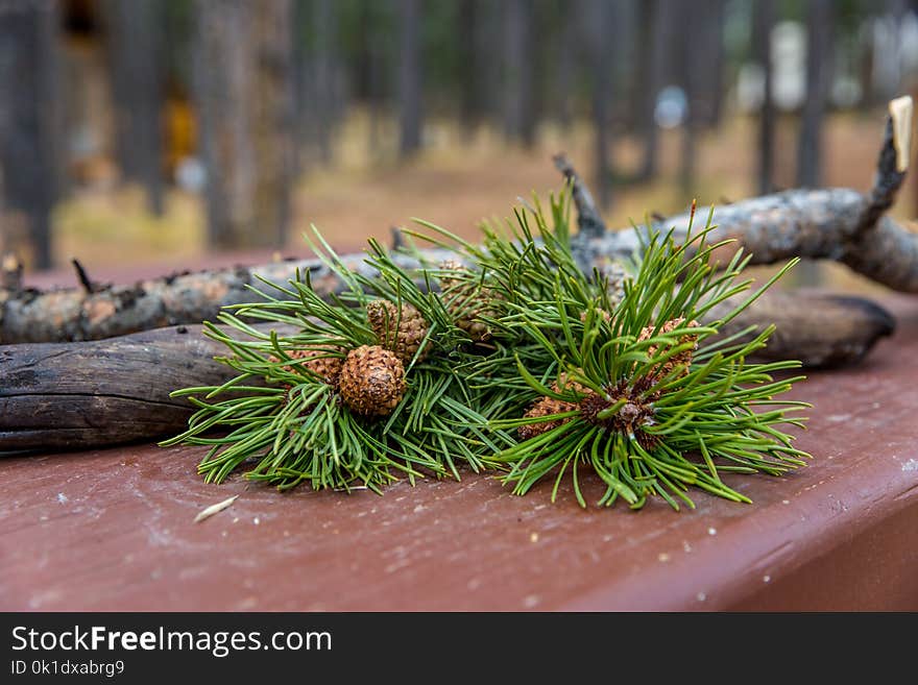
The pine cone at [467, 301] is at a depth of 59.5 centimetres.
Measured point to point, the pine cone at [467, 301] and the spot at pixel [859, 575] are 21.2 centimetres apart.
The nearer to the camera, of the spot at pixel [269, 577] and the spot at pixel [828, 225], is the spot at pixel [269, 577].
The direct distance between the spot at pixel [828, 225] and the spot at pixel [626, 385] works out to 34.0 centimetres.
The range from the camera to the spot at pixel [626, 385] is 53.9 centimetres.
